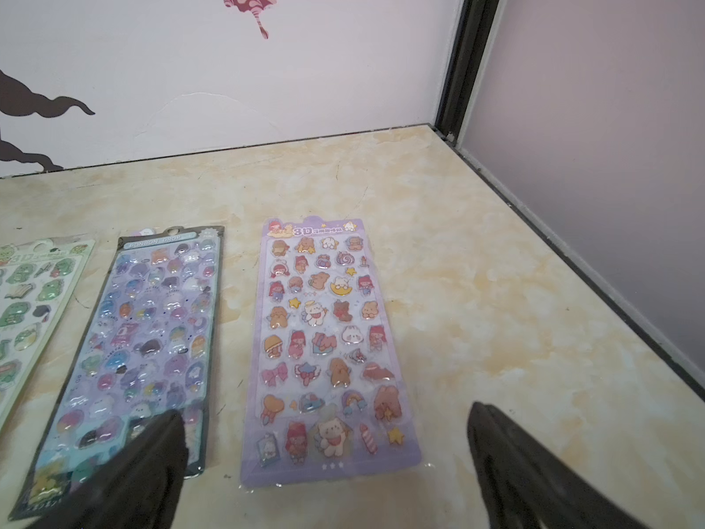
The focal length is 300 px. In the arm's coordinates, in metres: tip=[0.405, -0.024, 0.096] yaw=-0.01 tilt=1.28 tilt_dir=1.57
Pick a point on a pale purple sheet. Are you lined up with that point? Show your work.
Pale purple sheet: pixel (324, 348)
Where the gripper would land if lowered straight down: (336, 490)
Error right in the picture ≈ -0.008 m
Error up in the picture ≈ 0.073 m
Picture right, in the arm's axes = (cos(yaw), sin(yaw)) = (cos(-0.01), sin(-0.01)) = (1.000, -0.010)
Picture up, in the arm's axes = (-sin(yaw), cos(yaw)) = (0.010, 1.000)
Move = error right * picture right + error up * picture up = -0.008 * (1.000, -0.010) + 0.073 * (0.010, 1.000) = (-0.007, 0.073) m
Target = tip + move = (0.405, -0.024) + (-0.007, 0.073) = (0.398, 0.049) m
Distance to move = sqrt((-0.007)^2 + 0.073^2) = 0.073 m
Lined up (within 0.02 m)? 0.073 >= 0.02, so no
